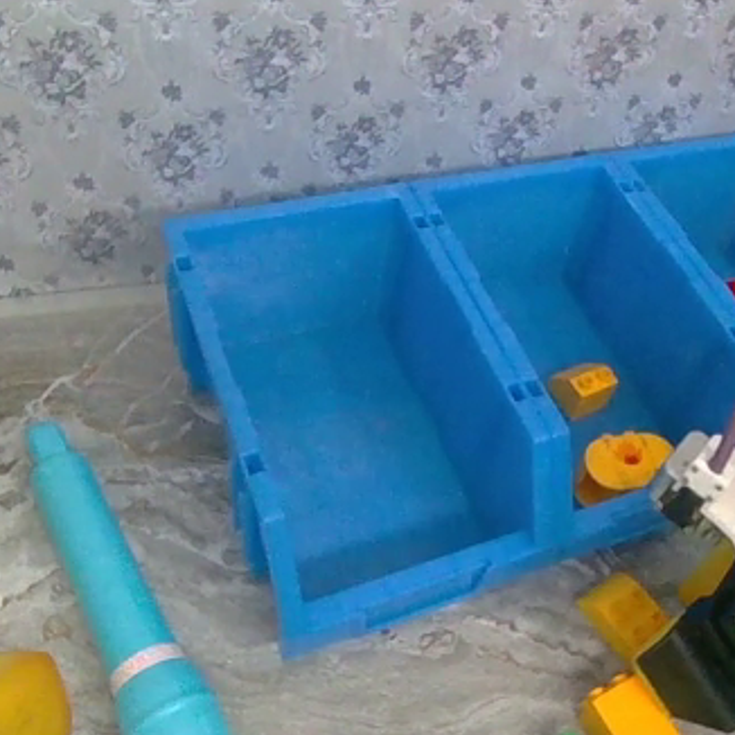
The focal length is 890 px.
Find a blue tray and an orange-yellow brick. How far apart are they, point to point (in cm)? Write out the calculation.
Blue tray: pixel (377, 334), depth ≈ 61.8 cm
Orange-yellow brick: pixel (623, 612), depth ≈ 50.3 cm
Difference in the image plane ≈ 22.3 cm
Depth difference = 61.8 - 50.3 = 11.5 cm
Total distance = √(difference in the image plane² + depth difference²) = √(22.3² + 11.5²) = 25.1 cm
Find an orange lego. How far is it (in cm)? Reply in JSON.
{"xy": [627, 724], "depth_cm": 45.4}
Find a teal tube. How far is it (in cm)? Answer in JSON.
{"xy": [167, 706], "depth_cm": 40.5}
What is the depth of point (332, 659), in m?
0.48
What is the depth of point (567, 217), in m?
0.62
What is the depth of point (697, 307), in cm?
55.7
